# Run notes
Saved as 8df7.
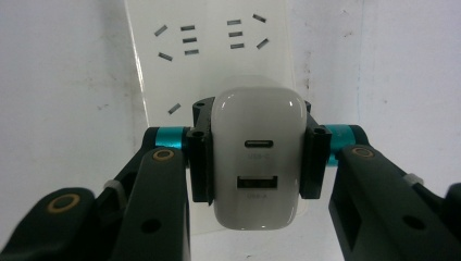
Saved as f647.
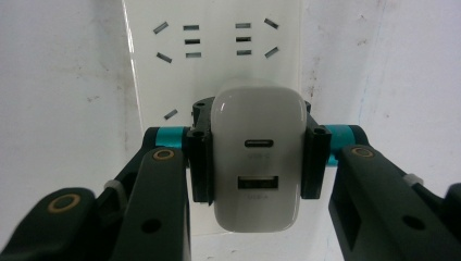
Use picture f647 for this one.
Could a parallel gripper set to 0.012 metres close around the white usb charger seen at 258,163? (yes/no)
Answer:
no
